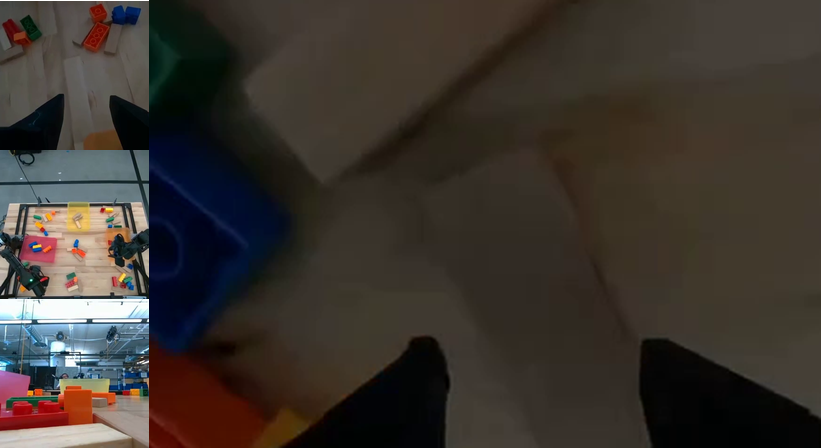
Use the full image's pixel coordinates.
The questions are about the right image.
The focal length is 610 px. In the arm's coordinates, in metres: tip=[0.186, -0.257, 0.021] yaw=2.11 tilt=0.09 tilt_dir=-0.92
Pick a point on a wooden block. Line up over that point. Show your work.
Wooden block: at (433, 28)
Going straight down, the gripper lands at: (550, 301)
Gap right in the picture ≈ -0.022 m
Gap up in the picture ≈ 0.056 m
Picture right, in the arm's axes = (cos(yaw), sin(yaw)) = (cos(2.11), sin(2.11)) = (-0.513, 0.858)
Picture up, in the arm's axes = (-sin(yaw), cos(yaw)) = (-0.858, -0.513)
Move = gap right · picture right + gap up · picture up = -0.022 · (-0.513, 0.858) + 0.056 · (-0.858, -0.513) = (-0.037, -0.048) m
Target = tip + move = (0.186, -0.257) + (-0.037, -0.048) = (0.149, -0.305) m
Length of the move = √((-0.037)² + (-0.048)²) = 0.061 m
Lined up to begin with (within 0.02 m)? 0.061 ≥ 0.02, so no
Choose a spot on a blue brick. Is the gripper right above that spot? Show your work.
Blue brick: at (166, 251)
Going straight down, the gripper lands at: (550, 301)
Gap right in the picture ≈ -0.077 m
Gap up in the picture ≈ 0.016 m
Picture right, in the arm's axes = (cos(yaw), sin(yaw)) = (cos(2.11), sin(2.11)) = (-0.513, 0.858)
Picture up, in the arm's axes = (-sin(yaw), cos(yaw)) = (-0.858, -0.513)
Move = gap right · picture right + gap up · picture up = -0.077 · (-0.513, 0.858) + 0.016 · (-0.858, -0.513) = (0.026, -0.074) m
Target = tip + move = (0.186, -0.257) + (0.026, -0.074) = (0.212, -0.331) m
Length of the move = √(0.026² + (-0.074)²) = 0.078 m
Lined up (within 0.02 m)? 0.078 ≥ 0.02, so no
